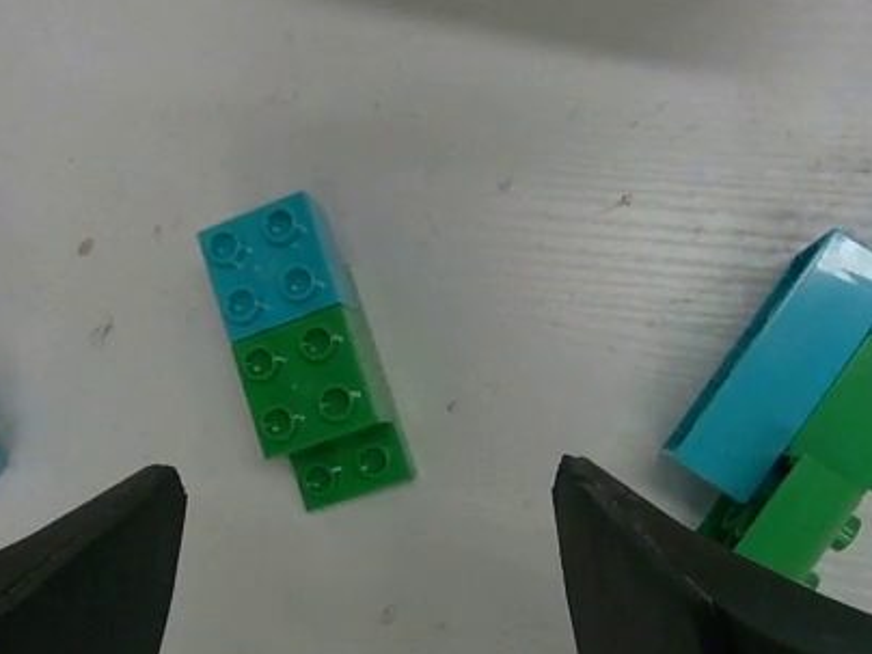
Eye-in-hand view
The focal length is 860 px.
- If you extend the line from the teal lego near 836,288 through the small green brick near 309,372 beyond the small green brick near 309,372, does it keep heading right or left horizontally?
- Left.
- If the teal lego near 836,288 were pushed a little toward the right edge of the frame, would it get farther from the centre?
- Yes.
